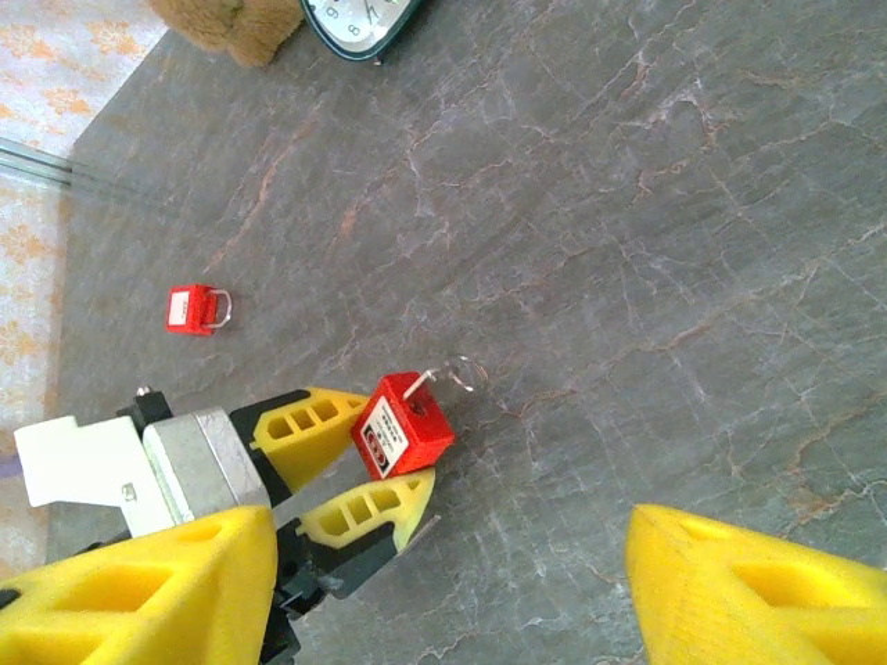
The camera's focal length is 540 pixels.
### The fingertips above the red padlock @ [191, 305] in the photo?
No

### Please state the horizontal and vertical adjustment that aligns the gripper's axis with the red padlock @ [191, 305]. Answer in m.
0.205 metres to the left; 0.099 metres down

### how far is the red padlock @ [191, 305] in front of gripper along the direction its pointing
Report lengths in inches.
Approx. 12.8 inches

